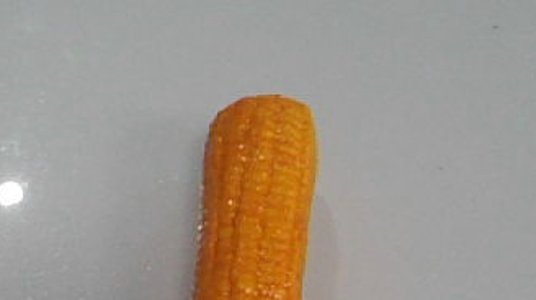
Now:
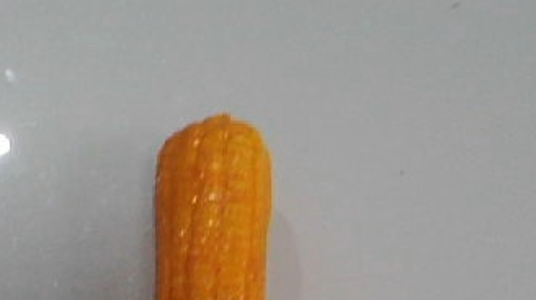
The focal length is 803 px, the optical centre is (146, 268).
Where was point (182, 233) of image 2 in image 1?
[231, 190]
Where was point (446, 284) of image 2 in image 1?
[476, 269]
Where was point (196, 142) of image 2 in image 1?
[249, 111]
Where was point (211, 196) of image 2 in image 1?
[262, 157]
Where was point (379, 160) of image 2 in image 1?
[415, 154]
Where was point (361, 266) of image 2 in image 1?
[395, 247]
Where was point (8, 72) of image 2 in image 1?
[67, 52]
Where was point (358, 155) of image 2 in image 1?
[395, 148]
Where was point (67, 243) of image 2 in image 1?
[113, 208]
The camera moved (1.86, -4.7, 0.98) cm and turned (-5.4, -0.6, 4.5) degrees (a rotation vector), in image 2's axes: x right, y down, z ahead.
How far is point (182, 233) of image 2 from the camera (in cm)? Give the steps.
Same point in image 1: (231, 190)
Lens distortion: small
Corrected for the turn = (231, 190) rotated by (5.4, 0.6, -4.5) degrees = (231, 106)
Parallax in y = 106 − 233 = -127 px
Pixels from centre = 106 − 268 = -162 px
Depth = (focal length × move down − pixels from centre × move ahead) / parallax = (803 × (-4.7) − (-162) × 0.98) / (-127) = (-3774.1 − (-158.76)) / (-127) = -3615.34 / (-127) = 28.5 cm
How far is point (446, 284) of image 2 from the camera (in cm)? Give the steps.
Same point in image 1: (476, 269)
Lens distortion: small
Corrected for the turn = (476, 269) rotated by (5.4, 0.6, -4.5) degrees = (484, 166)
Parallax in y = 166 − 284 = -118 px
Pixels from centre = 166 − 268 = -102 px
Depth = (focal length × move down − pixels from centre × move ahead) / parallax = (803 × (-4.7) − (-102) × 0.98) / (-118) = (-3774.1 − (-99.96)) / (-118) = -3674.14 / (-118) = 31.1 cm
